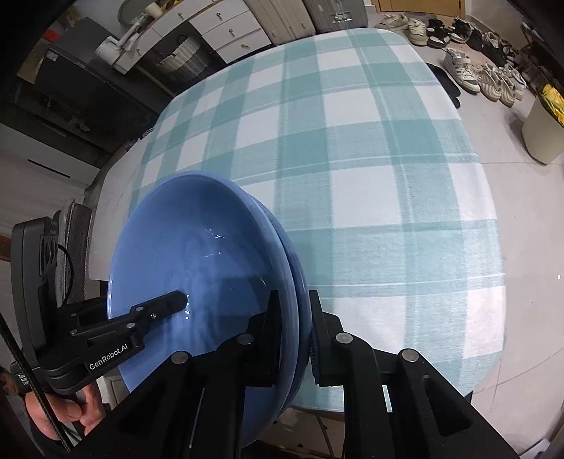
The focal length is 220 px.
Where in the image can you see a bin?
[542,127]

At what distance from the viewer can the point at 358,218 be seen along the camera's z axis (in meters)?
0.230

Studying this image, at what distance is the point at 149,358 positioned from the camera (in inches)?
5.37

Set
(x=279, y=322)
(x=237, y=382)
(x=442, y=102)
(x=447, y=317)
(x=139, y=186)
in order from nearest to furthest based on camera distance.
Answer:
1. (x=237, y=382)
2. (x=279, y=322)
3. (x=447, y=317)
4. (x=442, y=102)
5. (x=139, y=186)

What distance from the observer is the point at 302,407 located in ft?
0.680

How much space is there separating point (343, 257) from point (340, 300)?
1.85 inches

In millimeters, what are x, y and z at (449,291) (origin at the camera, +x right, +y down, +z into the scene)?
(165, 50, 178)

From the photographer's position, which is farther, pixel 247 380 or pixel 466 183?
pixel 466 183

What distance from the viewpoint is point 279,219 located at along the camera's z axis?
265 mm

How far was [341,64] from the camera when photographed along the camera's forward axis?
0.929 ft

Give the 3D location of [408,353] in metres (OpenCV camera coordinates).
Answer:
(0.044, 0.041, 0.065)

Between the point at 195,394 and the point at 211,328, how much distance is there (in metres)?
0.120

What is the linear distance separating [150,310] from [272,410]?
12.3 centimetres

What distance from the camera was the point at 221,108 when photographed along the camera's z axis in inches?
14.39

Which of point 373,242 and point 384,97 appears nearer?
point 373,242

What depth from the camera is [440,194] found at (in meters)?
0.198

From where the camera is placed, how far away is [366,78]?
26.0cm

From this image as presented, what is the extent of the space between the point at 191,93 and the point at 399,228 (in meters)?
0.614
